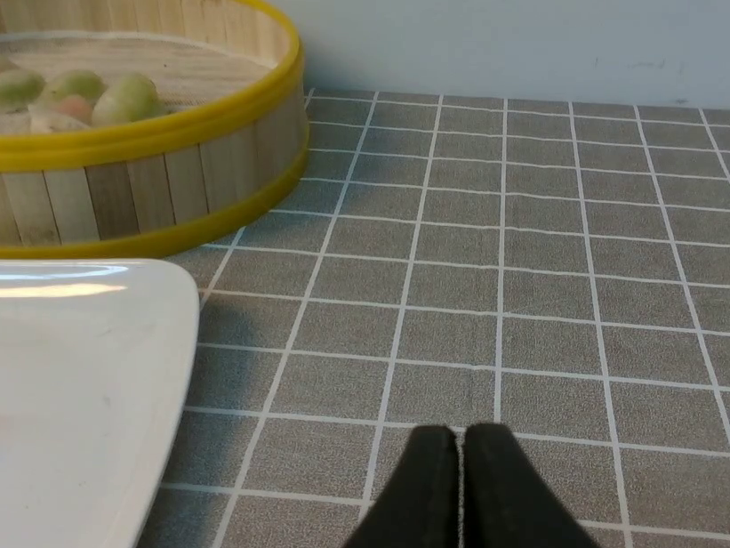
<question>Find the distance between the spot at pixel (110, 110) and the camera. Give it in cm. Answer in a sentence.</question>
<answer>The spot at pixel (110, 110) sits 44.1 cm from the camera.</answer>
<question>the depth at the spot at pixel (58, 538)? Give it in cm. Answer in a sentence.</question>
<answer>The spot at pixel (58, 538) has a depth from the camera of 27.5 cm.</answer>
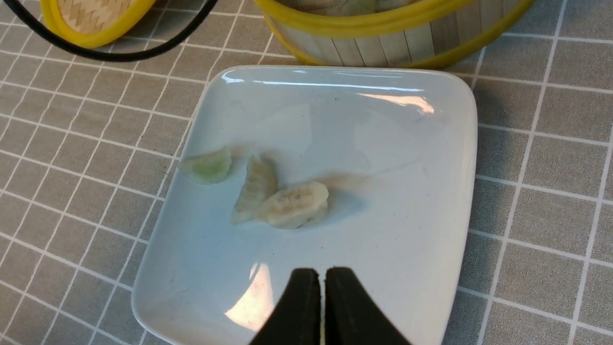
<question>Find the distance between the spot at pixel (443, 79) and the camera. Give it in cm. Answer in a sentence.</question>
<answer>The spot at pixel (443, 79) sits 34.4 cm from the camera.</answer>
<question>the depth at the spot at pixel (446, 204)? Give it in cm. Answer in a sentence.</question>
<answer>The spot at pixel (446, 204) has a depth from the camera of 32.8 cm.</answer>
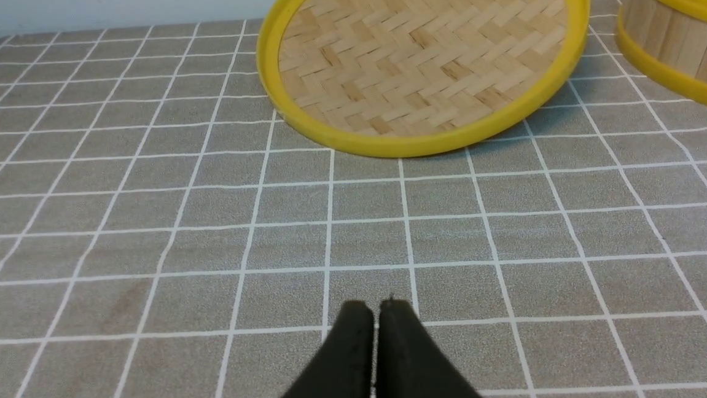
<question>Find the distance between the spot at pixel (238, 48) and the camera. Give it in cm. Answer in a sentence.</question>
<answer>The spot at pixel (238, 48) sits 53.0 cm from the camera.</answer>
<question>the depth at the spot at pixel (252, 173)? Give it in cm. Answer in a sentence.</question>
<answer>The spot at pixel (252, 173) has a depth from the camera of 38.3 cm.</answer>
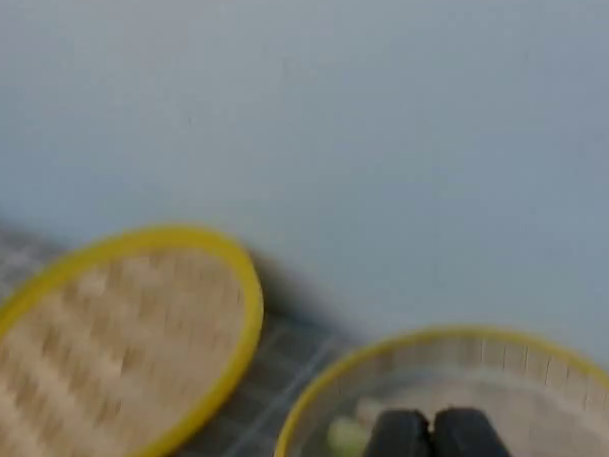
<question>Find the distance between the spot at pixel (459, 303) and the camera. Give it in cm. Answer in a sentence.</question>
<answer>The spot at pixel (459, 303) sits 68.2 cm from the camera.</answer>
<question>the depth at the spot at pixel (504, 350)? Give it in cm. Answer in a sentence.</question>
<answer>The spot at pixel (504, 350) has a depth from the camera of 66.2 cm.</answer>
